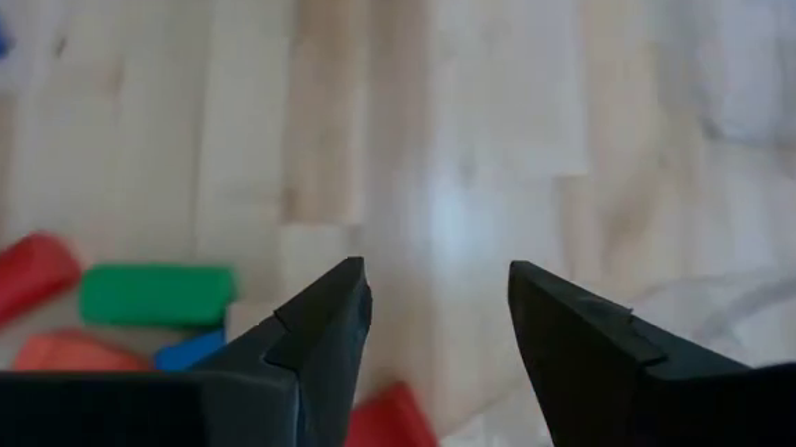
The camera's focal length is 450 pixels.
How much is the width of the green block at pixel (x=157, y=294)?
2.9cm
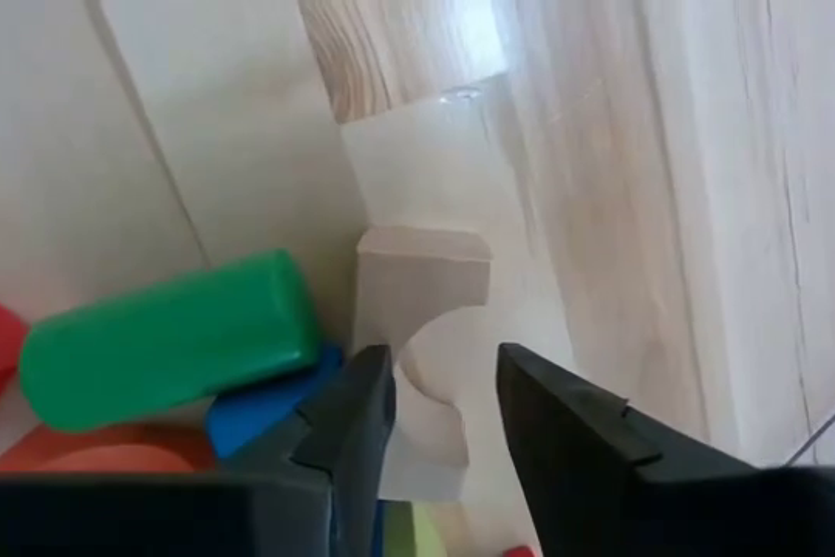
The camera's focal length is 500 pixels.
How much is the width of the green cylinder at pixel (x=167, y=344)?
2.9cm
